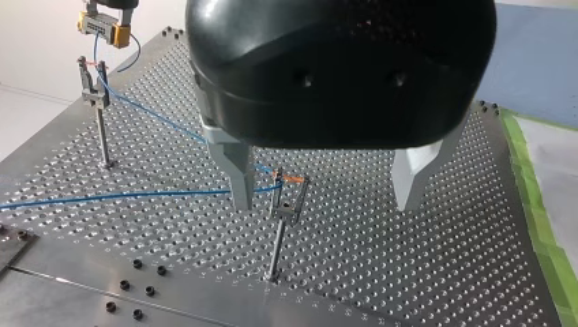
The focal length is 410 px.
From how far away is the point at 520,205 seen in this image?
71.5cm

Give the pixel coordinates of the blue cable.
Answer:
[137, 195]

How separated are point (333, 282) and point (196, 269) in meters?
0.17

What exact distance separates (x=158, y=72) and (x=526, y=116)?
0.84 meters

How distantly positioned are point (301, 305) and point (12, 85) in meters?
1.91

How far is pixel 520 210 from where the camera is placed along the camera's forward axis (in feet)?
2.30

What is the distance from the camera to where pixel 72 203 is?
0.55m

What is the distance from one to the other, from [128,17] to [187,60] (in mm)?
356

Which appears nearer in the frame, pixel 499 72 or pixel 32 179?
pixel 32 179

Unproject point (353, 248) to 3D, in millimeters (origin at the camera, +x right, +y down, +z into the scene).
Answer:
(85, 105, 574)

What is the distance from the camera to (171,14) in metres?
1.21

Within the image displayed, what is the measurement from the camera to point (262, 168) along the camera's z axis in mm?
670

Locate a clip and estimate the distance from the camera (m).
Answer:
(285, 211), 0.436 m

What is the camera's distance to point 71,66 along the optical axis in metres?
1.71

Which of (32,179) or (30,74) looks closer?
(32,179)

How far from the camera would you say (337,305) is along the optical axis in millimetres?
499

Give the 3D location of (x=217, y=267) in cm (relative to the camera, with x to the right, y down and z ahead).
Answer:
(-9.3, 11.7, 51.2)

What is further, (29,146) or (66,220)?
(29,146)

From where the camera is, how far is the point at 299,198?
1.453ft
